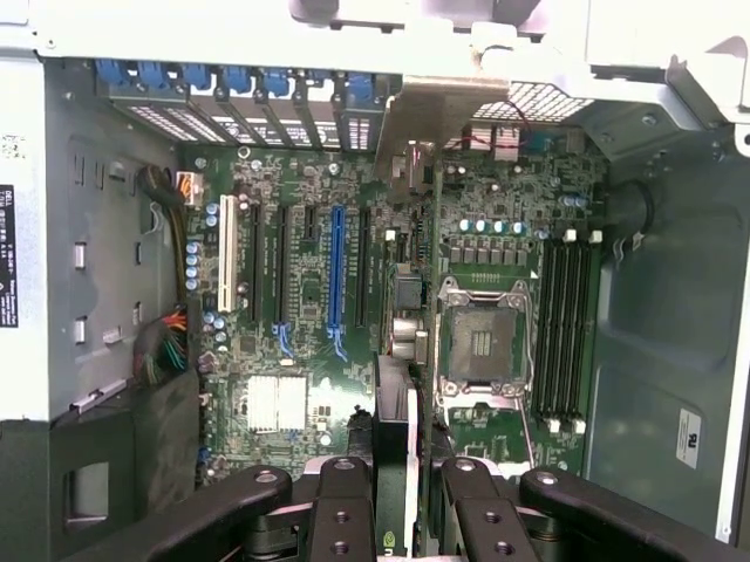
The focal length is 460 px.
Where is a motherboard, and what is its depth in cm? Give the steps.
Pixel: (466, 280)
Edge pixels: (203, 315), (593, 315)
Span in the image = 593 - 203 = 390 px
True span ≈ 30.3 cm
Depth = focal length * true span / span in the image = 460 * 30.3 / 390 = 35.7 cm
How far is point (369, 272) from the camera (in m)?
0.35
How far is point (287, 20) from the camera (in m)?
0.35
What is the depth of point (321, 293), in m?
0.35
